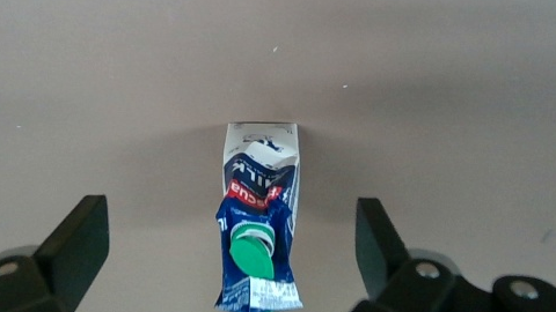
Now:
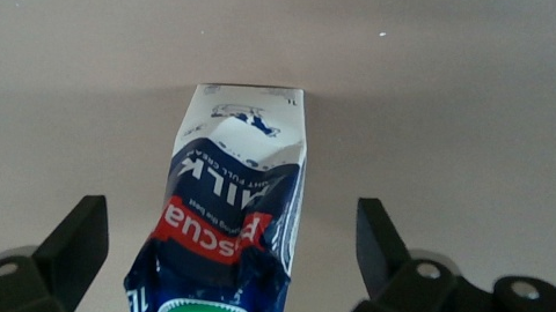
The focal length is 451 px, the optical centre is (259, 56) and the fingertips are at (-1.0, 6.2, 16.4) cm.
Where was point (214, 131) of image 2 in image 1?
[246, 149]
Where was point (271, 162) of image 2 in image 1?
[279, 165]
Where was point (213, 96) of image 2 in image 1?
[241, 130]
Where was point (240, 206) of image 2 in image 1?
[264, 186]
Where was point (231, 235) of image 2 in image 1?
[262, 198]
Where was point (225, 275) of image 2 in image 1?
[261, 214]
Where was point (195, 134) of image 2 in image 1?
[236, 151]
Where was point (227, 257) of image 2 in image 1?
[262, 206]
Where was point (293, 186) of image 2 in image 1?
[292, 177]
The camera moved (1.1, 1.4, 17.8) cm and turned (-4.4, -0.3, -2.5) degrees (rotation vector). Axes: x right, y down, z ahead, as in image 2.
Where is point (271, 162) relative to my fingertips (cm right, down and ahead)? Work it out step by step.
Same point in image 1: (279, 165)
Lens distortion: small
Without the rotation = (279, 165) rotated by (4.4, 0.3, 2.5) degrees = (277, 130)
Disparity in y = 130 − 162 = -32 px
Pixels from centre = 130 − 56 = 74 px
Depth = (focal length × move down − pixels from centre × move ahead) ÷ disparity = (451 × 1.4 − 74 × 17.8) ÷ (-32) = (631.4 − 1317.2) ÷ (-32) = -685.8 ÷ (-32) = 21.4 cm
Right of the camera = (x − centre x) × depth ÷ focal length = (271 − 259) × 21.4 ÷ 451 = 0.6 cm
Down from the camera = (y − centre y) × depth ÷ focal length = (162 − 56) × 21.4 ÷ 451 = 5.0 cm
From the fingertips = (right, down, depth) − fingertips = (0.6, 5.0, 21.4) − (-1.0, 6.2, 16.4) = (1.6, -1.2, 5.0) cm
If I closed now, would that point be between the fingertips? no
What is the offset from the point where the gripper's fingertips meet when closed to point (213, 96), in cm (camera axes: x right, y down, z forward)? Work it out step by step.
Same point in image 1: (241, 130)
Lens distortion: small
Without the rotation = (241, 130) rotated by (4.4, 0.3, 2.5) degrees = (241, 94)
Disparity in x = 241 − 213 = 28 px
Pixels from centre = 241 − 259 = -18 px
Depth = (focal length × move right − pixels from centre × move ahead) ÷ disparity = (451 × 1.1 − (-18) × 17.8) ÷ 28 = (496.1 − (-320.4)) ÷ 28 = 816.5 ÷ 28 = 29.2 cm
Right of the camera = (x − centre x) × depth ÷ focal length = (213 − 259) × 29.2 ÷ 451 = -3.0 cm
Down from the camera = (y − centre y) × depth ÷ focal length = (96 − 56) × 29.2 ÷ 451 = 2.6 cm
From the fingertips = (right, down, depth) − fingertips = (-3.0, 2.6, 29.2) − (-1.0, 6.2, 16.4) = (-2.0, -3.6, 12.8) cm
If I closed now, would that point be between the fingertips? no
